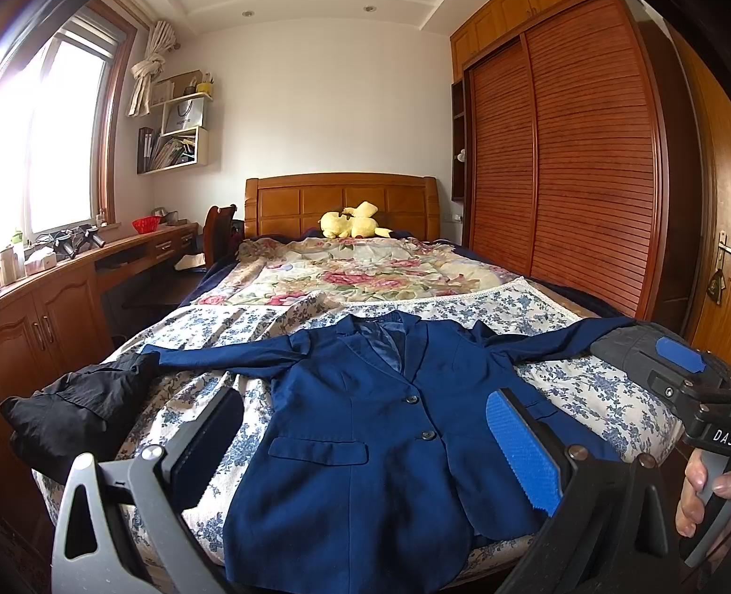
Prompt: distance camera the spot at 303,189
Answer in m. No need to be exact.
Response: 2.0 m or so.

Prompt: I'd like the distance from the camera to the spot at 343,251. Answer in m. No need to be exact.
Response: Somewhere near 1.7 m.

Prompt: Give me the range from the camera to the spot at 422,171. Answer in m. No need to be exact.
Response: It's 2.2 m away.

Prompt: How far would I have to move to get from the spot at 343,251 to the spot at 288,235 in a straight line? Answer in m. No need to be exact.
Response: My estimate is 0.5 m.

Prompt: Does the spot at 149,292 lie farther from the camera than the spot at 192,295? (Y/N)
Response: Y

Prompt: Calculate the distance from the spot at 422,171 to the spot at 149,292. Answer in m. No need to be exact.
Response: Roughly 2.1 m.

